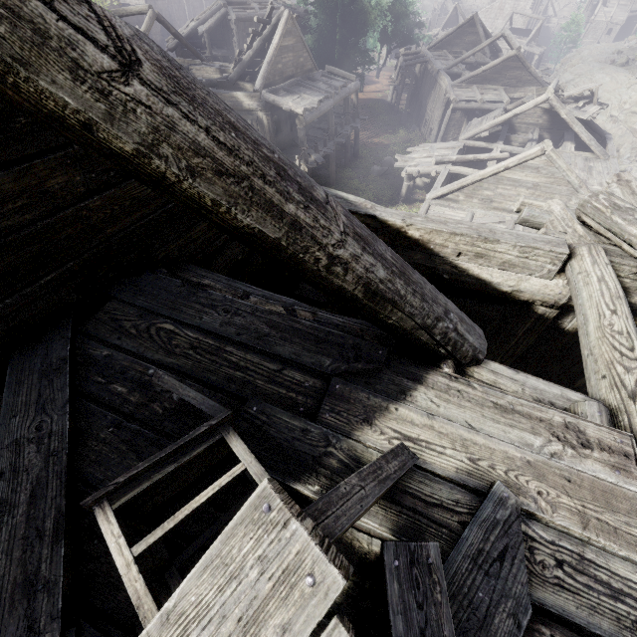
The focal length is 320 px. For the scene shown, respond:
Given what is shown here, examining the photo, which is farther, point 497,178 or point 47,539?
point 497,178

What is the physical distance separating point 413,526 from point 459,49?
49.9m

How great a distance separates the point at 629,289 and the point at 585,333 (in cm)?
146

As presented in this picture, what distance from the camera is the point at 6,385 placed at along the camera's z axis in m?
2.09

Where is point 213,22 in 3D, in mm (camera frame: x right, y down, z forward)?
(-8814, -24855, 26734)

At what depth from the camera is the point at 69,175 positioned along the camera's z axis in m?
2.28

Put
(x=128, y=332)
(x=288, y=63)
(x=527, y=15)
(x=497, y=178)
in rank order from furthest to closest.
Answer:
(x=527, y=15), (x=288, y=63), (x=497, y=178), (x=128, y=332)

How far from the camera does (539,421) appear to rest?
215 cm

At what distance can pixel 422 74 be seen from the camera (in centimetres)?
3525

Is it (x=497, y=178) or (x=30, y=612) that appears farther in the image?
(x=497, y=178)

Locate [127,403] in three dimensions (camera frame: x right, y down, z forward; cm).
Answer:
(-127, 57, 212)

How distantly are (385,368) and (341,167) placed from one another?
87.7 feet

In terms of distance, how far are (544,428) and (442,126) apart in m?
32.9

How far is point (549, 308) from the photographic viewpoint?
4352mm

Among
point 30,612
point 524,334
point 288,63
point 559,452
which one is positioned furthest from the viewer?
point 288,63

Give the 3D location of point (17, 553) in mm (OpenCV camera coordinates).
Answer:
(-1395, 1091, 1476)

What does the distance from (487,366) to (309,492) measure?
1.77m

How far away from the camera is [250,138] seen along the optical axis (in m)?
1.27

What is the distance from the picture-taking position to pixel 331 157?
22.0 metres

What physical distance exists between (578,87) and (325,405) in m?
29.1

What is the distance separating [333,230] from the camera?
5.06 ft

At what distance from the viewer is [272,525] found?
0.97m

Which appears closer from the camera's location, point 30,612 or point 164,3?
point 30,612
